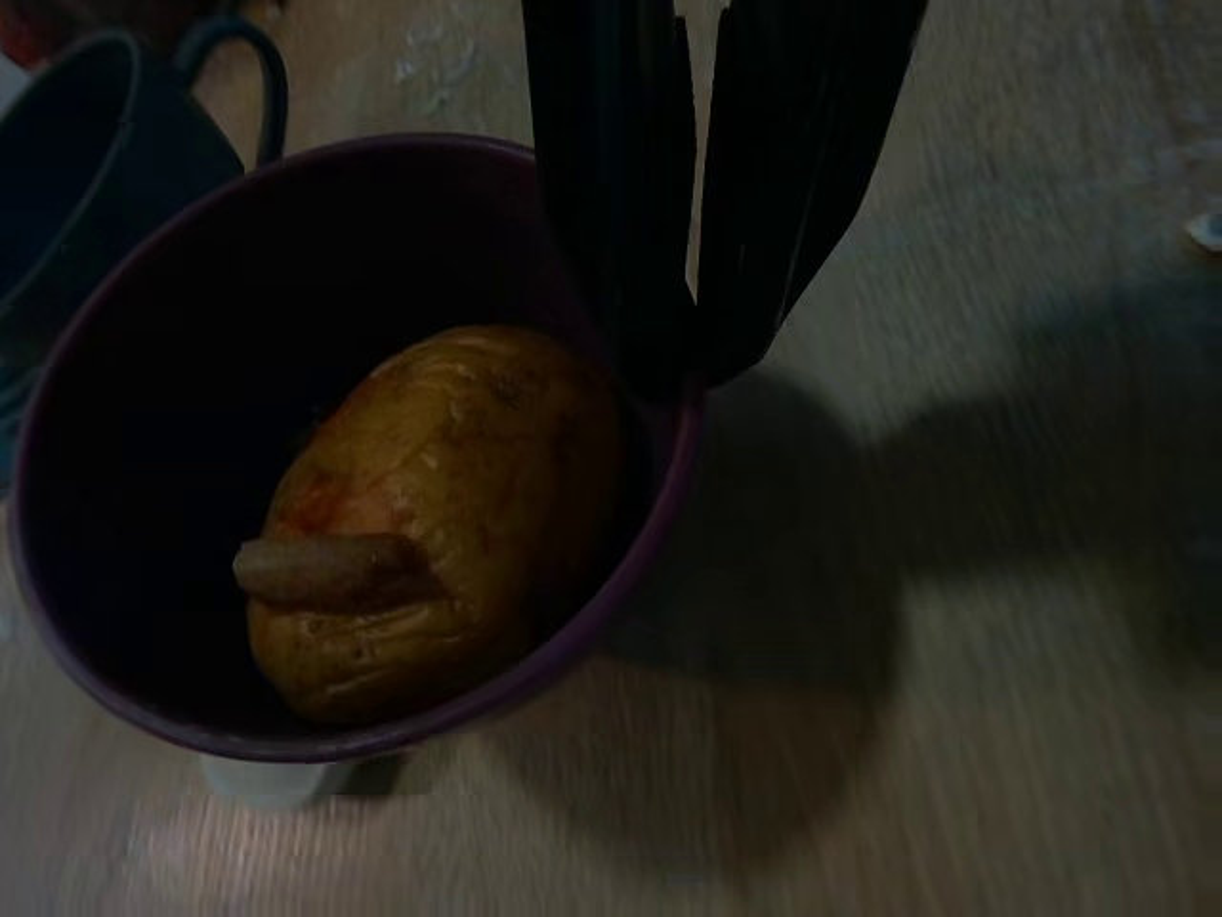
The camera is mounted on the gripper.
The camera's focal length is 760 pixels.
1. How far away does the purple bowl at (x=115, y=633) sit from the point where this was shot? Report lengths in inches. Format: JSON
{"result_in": 4.1}
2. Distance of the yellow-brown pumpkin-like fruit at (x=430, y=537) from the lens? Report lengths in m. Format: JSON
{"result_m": 0.102}
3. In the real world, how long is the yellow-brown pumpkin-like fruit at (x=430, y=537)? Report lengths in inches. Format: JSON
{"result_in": 2.6}
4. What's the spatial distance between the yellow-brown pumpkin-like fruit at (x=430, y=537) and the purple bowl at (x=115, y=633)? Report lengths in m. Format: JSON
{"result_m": 0.046}
